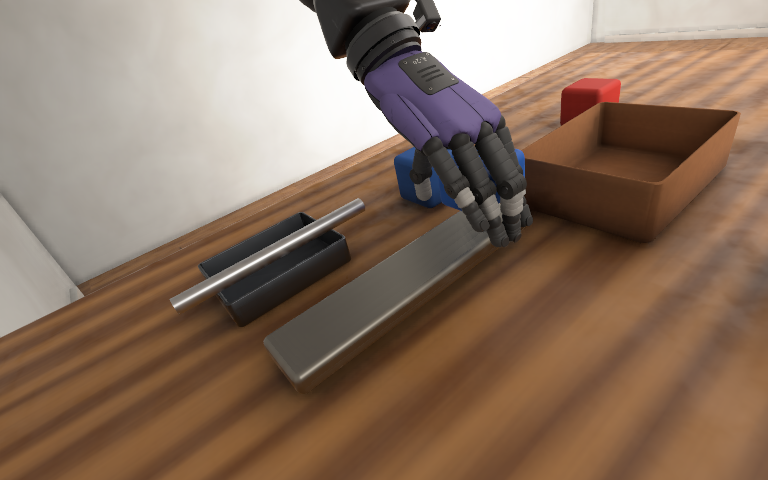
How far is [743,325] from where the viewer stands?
0.26 meters

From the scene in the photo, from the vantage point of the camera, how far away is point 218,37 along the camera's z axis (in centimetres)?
205.1

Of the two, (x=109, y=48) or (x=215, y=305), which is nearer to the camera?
(x=215, y=305)

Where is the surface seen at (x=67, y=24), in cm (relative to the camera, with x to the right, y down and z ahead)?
(-135.3, -92.1, 168.9)

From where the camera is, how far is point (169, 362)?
345mm

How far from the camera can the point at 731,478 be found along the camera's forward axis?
19.5 cm

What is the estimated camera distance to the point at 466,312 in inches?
12.73

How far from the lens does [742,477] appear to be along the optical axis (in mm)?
195

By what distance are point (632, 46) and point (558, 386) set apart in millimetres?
4535

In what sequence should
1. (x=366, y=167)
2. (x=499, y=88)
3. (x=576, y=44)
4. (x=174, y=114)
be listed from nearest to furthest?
(x=366, y=167) → (x=174, y=114) → (x=499, y=88) → (x=576, y=44)

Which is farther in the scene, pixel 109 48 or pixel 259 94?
pixel 259 94

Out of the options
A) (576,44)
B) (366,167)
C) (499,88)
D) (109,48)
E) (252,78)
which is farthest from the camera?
(576,44)

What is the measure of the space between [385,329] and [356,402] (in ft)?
0.18

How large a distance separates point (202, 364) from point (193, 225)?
2170 mm

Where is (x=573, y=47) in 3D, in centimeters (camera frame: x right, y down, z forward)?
(192.9, -195.9, 402.0)

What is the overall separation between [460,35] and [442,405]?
10.855 feet

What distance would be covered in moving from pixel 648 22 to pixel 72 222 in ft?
15.75

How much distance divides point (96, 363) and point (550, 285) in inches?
16.22

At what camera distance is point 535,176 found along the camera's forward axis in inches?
15.80

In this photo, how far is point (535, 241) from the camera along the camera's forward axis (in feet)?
1.26

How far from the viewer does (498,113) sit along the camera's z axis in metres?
0.30

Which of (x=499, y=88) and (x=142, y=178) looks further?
(x=499, y=88)

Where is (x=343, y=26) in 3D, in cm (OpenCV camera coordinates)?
(-3.2, -16.7, 30.9)
